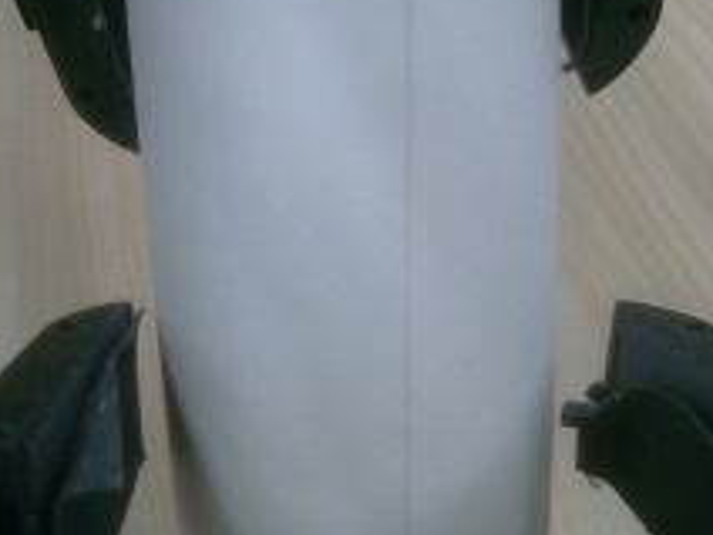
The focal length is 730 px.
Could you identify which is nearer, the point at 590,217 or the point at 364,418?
the point at 364,418

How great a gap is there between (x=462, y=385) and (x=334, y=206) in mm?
25

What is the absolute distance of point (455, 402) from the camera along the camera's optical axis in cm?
8.4

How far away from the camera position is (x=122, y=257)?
195 millimetres

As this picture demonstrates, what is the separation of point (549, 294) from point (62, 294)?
0.137 metres

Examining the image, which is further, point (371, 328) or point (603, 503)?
point (603, 503)

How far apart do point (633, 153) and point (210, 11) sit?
0.193 meters

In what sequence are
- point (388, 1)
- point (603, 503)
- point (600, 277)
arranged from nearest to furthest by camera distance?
point (388, 1) → point (603, 503) → point (600, 277)

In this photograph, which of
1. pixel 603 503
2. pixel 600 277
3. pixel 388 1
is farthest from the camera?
pixel 600 277

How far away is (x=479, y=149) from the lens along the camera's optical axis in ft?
0.272

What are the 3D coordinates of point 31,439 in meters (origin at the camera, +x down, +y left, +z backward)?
(0.015, 0.029, -0.063)

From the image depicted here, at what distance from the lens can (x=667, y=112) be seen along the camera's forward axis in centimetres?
25.4

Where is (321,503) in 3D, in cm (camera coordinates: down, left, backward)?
(2.7, 0.4, -8.2)

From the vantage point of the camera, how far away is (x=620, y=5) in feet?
0.311

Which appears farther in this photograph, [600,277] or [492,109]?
[600,277]

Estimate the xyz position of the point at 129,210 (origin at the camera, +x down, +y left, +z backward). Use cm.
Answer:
(-1.6, 6.4, -20.4)

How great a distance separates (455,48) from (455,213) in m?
0.018

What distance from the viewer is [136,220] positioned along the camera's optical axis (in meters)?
0.202

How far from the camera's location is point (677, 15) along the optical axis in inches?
11.27

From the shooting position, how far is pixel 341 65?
3.08 inches

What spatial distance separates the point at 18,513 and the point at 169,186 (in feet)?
0.131

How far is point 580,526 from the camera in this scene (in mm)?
169
